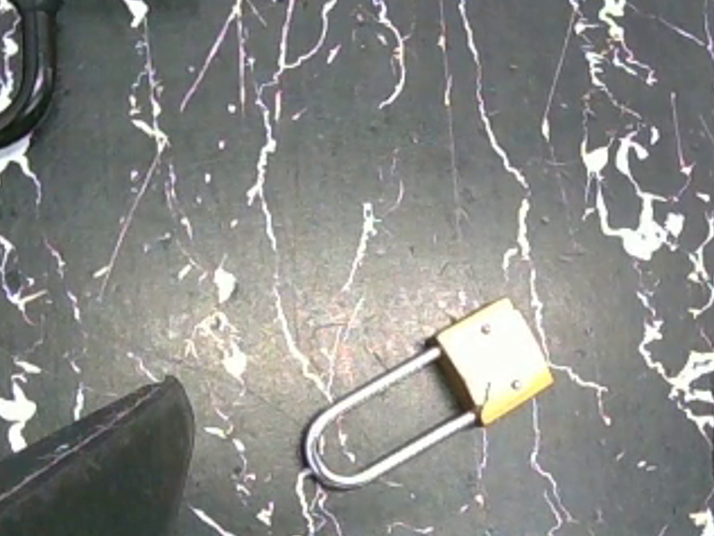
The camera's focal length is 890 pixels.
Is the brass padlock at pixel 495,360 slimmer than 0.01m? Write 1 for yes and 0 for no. 0
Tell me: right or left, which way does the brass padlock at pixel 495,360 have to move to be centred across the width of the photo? left
